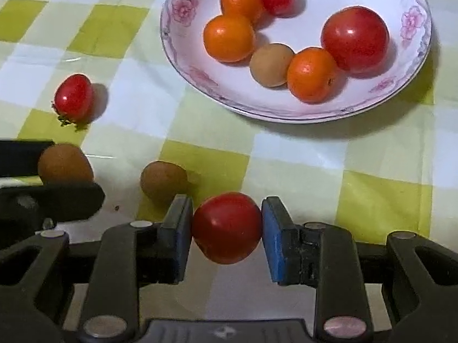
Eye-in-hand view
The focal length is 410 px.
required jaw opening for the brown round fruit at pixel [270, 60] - 2.4 cm
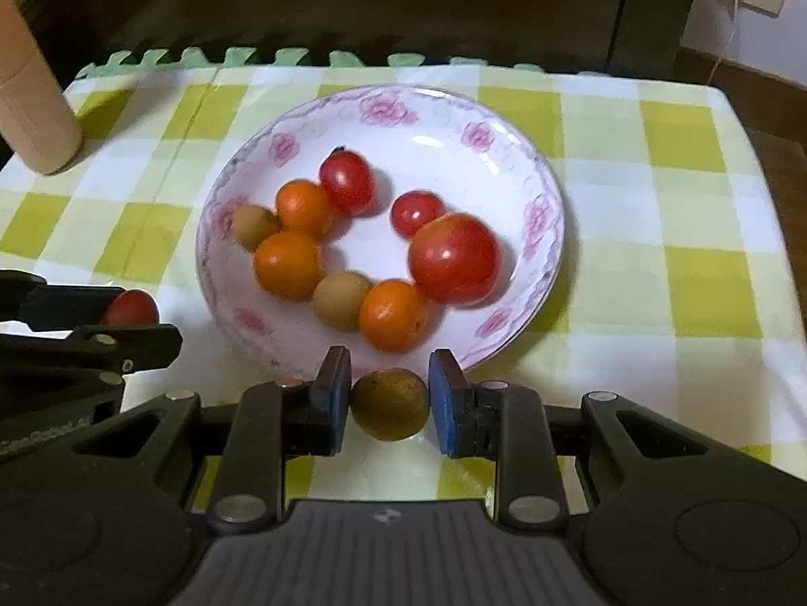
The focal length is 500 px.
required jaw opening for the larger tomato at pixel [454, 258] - 4.1 cm
